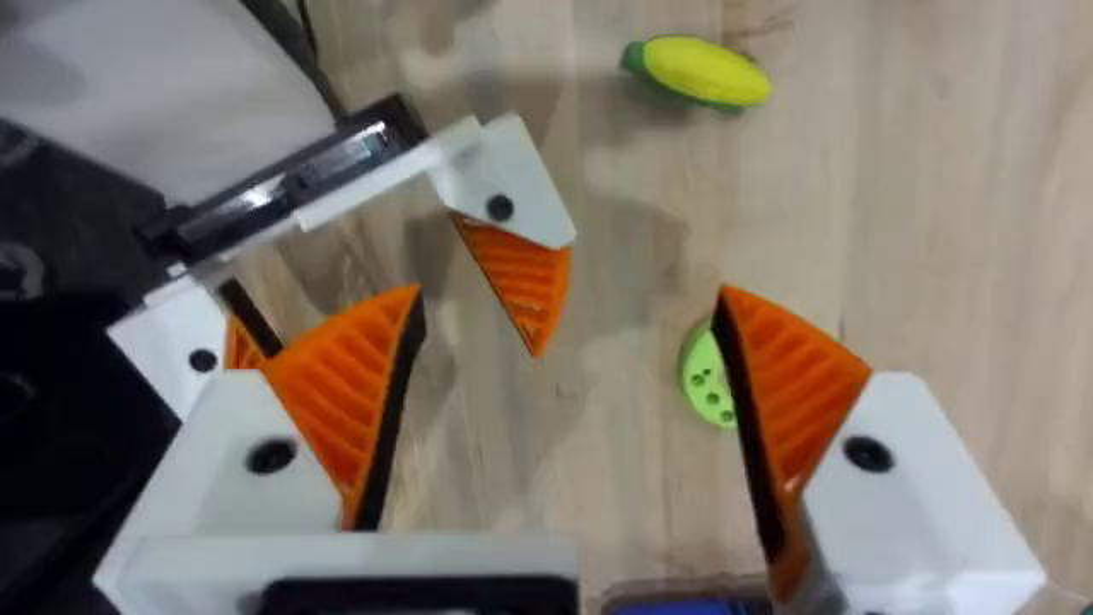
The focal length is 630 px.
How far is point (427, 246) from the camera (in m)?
0.417
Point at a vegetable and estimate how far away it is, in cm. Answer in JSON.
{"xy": [692, 74], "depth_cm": 36.4}
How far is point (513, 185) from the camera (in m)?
0.234
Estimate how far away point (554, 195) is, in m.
0.238
